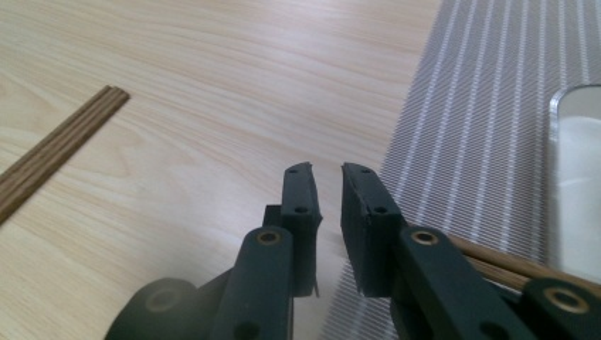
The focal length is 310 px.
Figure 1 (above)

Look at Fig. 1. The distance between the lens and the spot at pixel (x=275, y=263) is 6.1 cm.
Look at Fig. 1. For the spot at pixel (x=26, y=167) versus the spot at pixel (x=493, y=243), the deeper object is the spot at pixel (x=26, y=167).
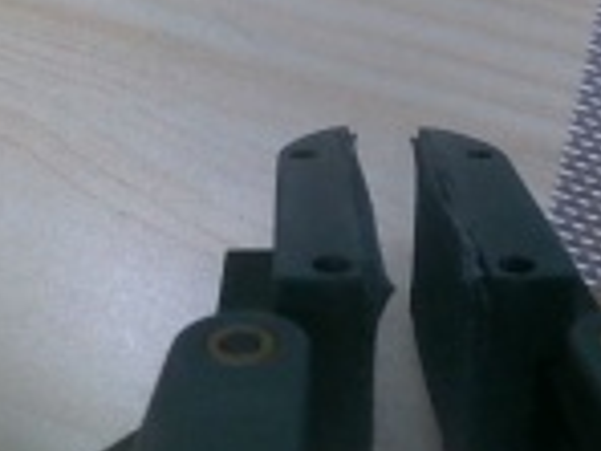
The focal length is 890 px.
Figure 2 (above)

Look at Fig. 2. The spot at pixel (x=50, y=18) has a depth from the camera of 14.2 cm.
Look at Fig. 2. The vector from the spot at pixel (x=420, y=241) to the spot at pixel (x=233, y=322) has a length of 2.8 cm.
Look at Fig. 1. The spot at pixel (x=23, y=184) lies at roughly 16.7 cm from the camera.
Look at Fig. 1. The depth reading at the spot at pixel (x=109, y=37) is 24.6 cm.
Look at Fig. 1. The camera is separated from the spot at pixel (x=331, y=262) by 14.0 cm.
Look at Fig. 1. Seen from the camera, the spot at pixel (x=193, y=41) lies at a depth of 23.8 cm.
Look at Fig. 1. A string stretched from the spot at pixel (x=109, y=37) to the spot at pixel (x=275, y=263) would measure 26.9 cm.
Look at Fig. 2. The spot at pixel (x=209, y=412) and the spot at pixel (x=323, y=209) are 2.8 cm apart.
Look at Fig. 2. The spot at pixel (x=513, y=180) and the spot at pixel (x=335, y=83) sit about 5.1 cm from each other.
